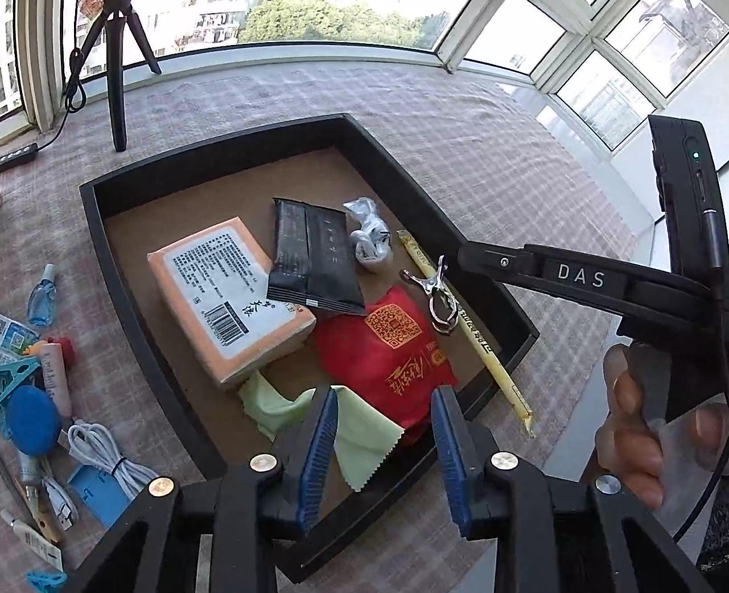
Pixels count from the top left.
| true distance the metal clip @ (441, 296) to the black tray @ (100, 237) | 0.310 m |
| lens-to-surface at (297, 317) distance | 0.247 m |
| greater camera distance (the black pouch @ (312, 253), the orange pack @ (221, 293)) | the black pouch |
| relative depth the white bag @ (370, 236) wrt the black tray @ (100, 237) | 0.125 m |
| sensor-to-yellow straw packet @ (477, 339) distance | 0.318 m |
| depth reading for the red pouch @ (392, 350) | 0.263 m |
